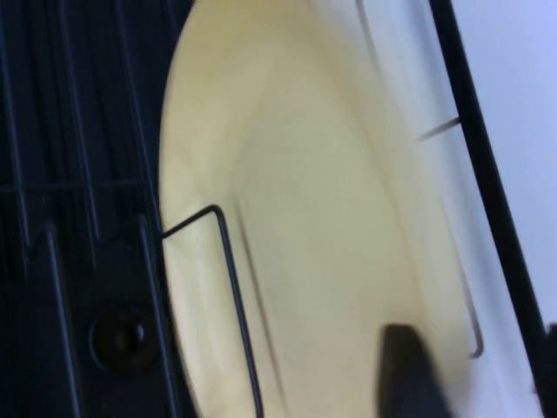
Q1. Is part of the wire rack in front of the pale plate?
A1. Yes, a bent wire is.

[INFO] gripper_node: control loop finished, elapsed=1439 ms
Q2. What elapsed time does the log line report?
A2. 1439 ms

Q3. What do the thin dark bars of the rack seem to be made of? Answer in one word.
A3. Metal

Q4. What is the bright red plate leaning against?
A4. The plate isn't red; it's cream or pale yellow.

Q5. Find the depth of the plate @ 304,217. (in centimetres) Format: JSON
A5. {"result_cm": 20.2}

